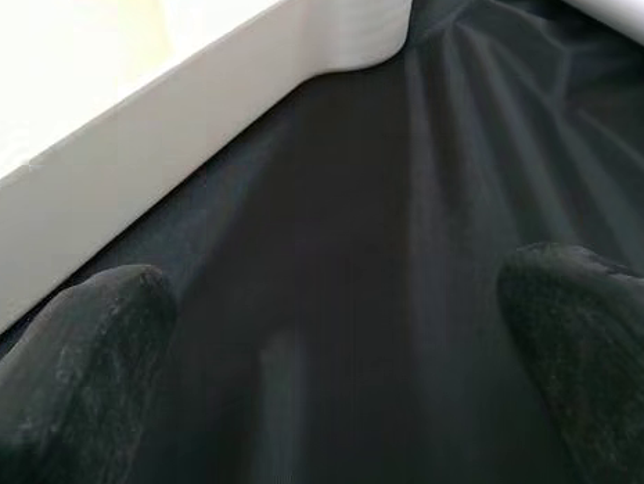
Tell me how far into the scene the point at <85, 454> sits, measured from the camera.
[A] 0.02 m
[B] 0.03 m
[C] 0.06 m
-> C
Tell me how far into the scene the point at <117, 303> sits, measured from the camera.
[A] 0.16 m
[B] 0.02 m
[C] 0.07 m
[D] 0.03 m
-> C
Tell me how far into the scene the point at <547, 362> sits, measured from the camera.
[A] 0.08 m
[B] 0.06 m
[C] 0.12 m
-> A
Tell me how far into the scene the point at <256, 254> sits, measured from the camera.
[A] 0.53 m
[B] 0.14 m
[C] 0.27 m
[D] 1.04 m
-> B
